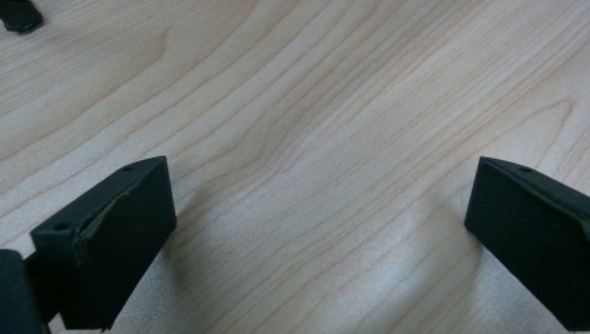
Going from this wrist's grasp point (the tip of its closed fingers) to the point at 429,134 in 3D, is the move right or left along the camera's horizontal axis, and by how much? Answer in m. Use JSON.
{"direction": "right", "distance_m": 0.045}

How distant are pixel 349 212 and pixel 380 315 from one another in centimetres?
3.5

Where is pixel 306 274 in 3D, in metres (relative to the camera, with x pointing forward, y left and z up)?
(0.101, -0.004, -0.036)

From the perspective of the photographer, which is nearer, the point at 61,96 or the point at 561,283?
the point at 561,283

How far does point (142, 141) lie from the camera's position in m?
0.119

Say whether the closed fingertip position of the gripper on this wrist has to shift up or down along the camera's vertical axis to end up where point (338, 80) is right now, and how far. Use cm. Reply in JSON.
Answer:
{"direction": "up", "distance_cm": 4.0}

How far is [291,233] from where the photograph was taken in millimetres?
106

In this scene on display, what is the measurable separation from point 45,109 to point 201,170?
7.2 cm

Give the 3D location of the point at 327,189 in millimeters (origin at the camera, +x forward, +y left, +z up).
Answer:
(113, -12, -8)

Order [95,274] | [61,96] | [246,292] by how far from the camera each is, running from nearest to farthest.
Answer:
[95,274]
[246,292]
[61,96]

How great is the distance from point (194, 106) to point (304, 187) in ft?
0.189

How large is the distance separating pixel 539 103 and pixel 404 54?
0.061 metres

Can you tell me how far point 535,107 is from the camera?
0.128 m

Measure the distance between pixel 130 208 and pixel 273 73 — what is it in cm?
8.6

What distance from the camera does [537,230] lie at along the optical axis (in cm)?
6.9

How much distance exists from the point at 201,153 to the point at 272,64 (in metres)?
0.051

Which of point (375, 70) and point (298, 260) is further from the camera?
point (375, 70)

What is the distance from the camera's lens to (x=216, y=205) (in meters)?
0.110

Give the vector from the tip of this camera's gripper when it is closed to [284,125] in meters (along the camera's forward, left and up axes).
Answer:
(0.011, 0.014, 0.019)

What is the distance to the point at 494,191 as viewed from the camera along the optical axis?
0.081 m

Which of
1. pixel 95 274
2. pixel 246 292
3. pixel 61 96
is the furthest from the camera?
pixel 61 96

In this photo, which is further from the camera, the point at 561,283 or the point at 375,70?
the point at 375,70

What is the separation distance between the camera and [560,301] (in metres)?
0.066

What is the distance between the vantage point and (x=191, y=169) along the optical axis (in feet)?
0.378

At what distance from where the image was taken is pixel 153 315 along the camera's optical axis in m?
0.096

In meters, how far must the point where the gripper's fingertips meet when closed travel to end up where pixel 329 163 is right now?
0.007

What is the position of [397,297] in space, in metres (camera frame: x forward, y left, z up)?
(0.098, -0.033, -0.042)
